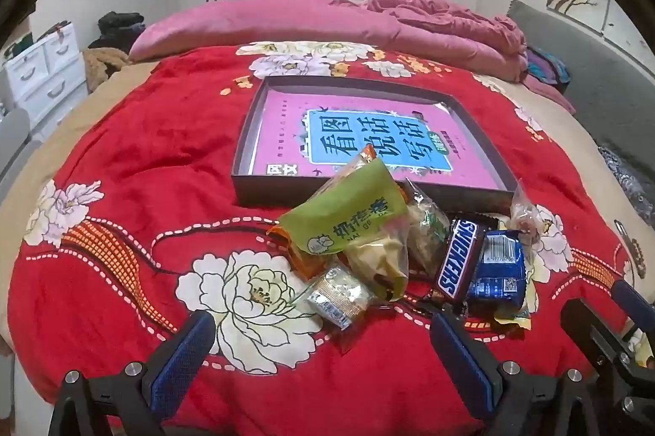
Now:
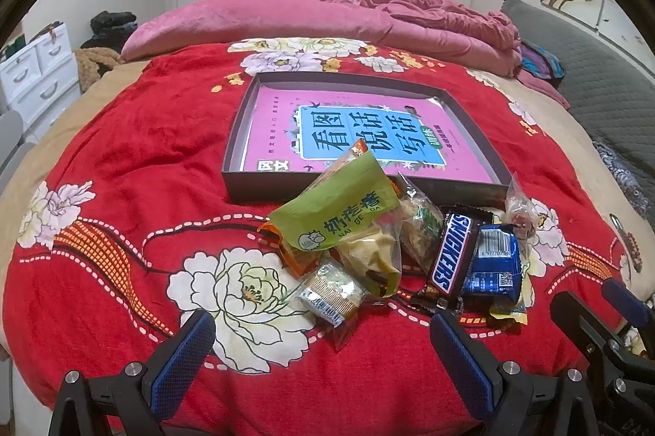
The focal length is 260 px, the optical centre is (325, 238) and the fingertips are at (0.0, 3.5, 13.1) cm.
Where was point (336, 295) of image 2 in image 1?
[344, 299]
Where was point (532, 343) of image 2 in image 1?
[536, 348]
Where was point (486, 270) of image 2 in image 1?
[491, 276]
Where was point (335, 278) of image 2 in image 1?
[343, 282]
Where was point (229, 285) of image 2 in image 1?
[237, 287]
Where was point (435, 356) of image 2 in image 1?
[436, 357]
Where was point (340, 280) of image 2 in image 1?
[347, 284]
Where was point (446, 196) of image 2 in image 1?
[453, 202]
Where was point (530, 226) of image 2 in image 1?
[535, 232]
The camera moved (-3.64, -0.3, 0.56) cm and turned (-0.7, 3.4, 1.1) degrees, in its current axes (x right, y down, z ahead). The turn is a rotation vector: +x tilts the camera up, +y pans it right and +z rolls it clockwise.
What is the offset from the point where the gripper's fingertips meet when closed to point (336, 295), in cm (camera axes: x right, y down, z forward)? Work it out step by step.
Same point in image 1: (344, 299)
Lens distortion: small
With the camera's turn undone = (344, 299) rotated by (0.7, -3.4, -1.1) degrees = (330, 295)
Shift in x = 330 - 336 = -6 px, too small to triangulate
Estimated depth ~ 15.5 cm
Right of the camera = (x - centre x) * depth / focal length = (336 - 325) * 15.5 / 260 = 0.7 cm
Down from the camera = (y - centre y) * depth / focal length = (295 - 238) * 15.5 / 260 = 3.4 cm
From the fingertips = (right, down, depth) - fingertips = (0.7, 3.4, 15.5) - (0.0, 3.5, 13.1) = (0.7, -0.1, 2.4) cm
Would the fingertips close on that exact spot? no
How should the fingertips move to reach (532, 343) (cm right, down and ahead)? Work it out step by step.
Same point in image 1: (536, 348)
Lens distortion: too large to triangulate
Estimated depth ~ 15.7 cm
Right of the camera ~ 17.9 cm
Down from the camera ~ 9.1 cm
From the fingertips = (right, down, depth) - fingertips = (17.9, 9.1, 15.7) - (0.0, 3.5, 13.1) = (17.9, 5.6, 2.6) cm
Would the fingertips close on that exact spot? no
